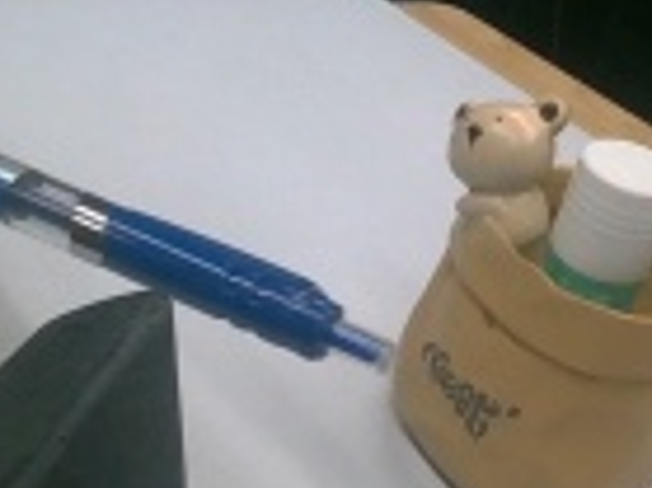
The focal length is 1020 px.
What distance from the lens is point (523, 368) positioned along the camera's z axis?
0.817ft

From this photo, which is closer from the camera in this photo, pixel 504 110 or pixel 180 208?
pixel 504 110

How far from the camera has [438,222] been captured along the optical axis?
1.367 feet

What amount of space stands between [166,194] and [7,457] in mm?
329

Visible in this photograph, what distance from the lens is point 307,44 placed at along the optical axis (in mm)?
557

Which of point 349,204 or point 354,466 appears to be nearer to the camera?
point 354,466

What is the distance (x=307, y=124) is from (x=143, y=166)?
9.3cm

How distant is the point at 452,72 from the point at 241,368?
29.9 centimetres

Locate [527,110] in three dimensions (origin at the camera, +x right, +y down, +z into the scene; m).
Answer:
(0.051, -0.034, 0.256)

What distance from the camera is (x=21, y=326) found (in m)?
0.312

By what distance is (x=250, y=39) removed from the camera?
545 mm

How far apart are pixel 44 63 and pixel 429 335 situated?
0.876ft

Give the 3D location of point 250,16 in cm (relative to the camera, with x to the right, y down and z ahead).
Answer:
(-4.0, -12.5, 57.7)

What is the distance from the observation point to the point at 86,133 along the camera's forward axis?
42.3 cm

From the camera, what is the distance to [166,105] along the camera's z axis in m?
0.459

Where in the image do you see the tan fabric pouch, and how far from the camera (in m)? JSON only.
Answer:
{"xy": [565, 396], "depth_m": 0.245}

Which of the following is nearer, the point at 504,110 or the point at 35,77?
the point at 504,110

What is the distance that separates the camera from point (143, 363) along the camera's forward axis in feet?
0.285
